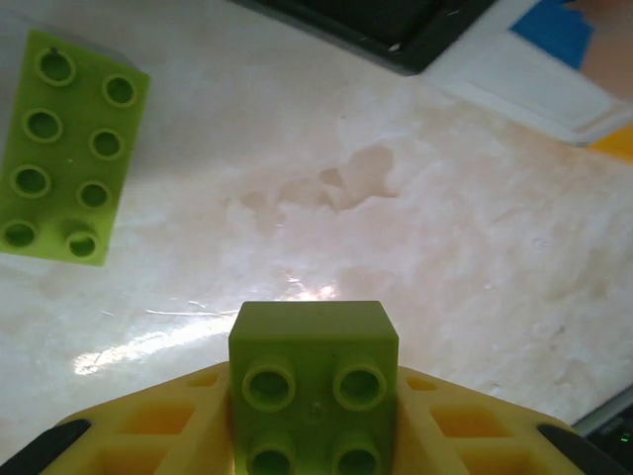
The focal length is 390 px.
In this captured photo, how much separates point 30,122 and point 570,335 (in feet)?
1.27

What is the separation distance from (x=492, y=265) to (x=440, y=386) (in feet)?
0.62

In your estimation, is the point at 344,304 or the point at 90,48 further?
the point at 90,48

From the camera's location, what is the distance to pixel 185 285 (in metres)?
0.15

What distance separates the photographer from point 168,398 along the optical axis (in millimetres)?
72

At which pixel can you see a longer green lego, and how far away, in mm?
(69,148), 112 mm

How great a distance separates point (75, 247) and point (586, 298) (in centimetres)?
36.6

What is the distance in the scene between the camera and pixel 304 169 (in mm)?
164

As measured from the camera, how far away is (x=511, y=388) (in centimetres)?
30.5

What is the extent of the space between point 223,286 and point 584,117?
0.598 feet

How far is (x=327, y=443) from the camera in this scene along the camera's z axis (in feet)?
0.25

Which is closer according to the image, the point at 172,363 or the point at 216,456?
the point at 216,456

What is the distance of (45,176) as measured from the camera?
0.358 feet

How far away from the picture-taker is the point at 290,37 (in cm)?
14.5

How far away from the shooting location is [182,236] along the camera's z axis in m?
0.15

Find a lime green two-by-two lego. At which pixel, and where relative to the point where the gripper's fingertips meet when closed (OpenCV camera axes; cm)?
[315, 366], offset (0.0, -1.1, -2.1)

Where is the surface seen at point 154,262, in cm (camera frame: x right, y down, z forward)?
(-5.8, 0.8, 14.5)

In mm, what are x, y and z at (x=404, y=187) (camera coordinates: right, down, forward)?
(46, -26, 192)

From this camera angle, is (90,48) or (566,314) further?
(566,314)
